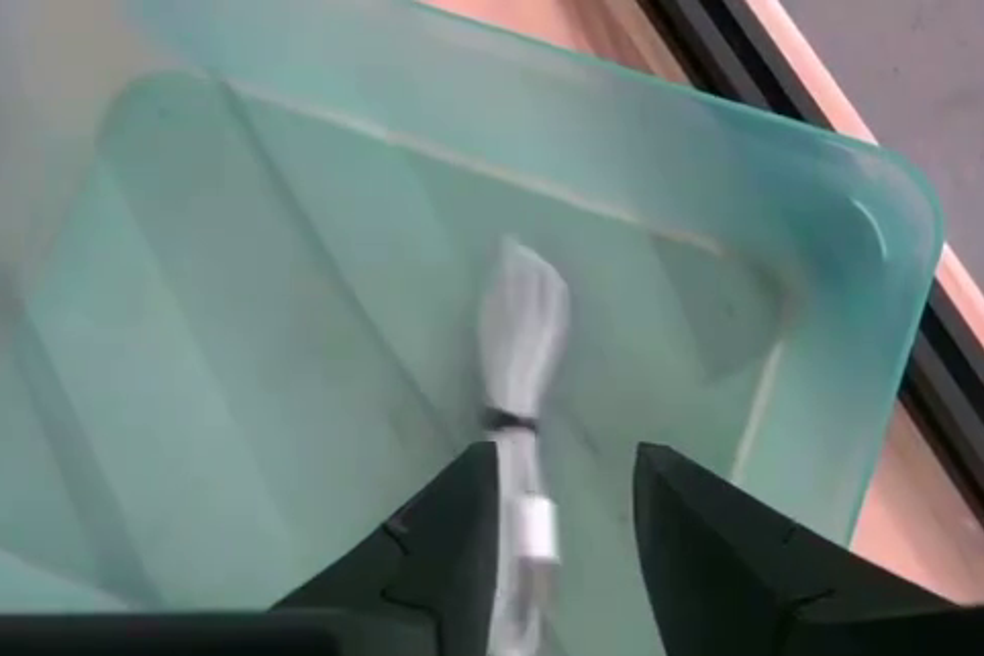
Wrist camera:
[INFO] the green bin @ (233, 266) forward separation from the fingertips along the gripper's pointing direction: 12.0 cm.
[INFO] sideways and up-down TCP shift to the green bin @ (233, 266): Left 10.3 cm; up 0.9 cm.
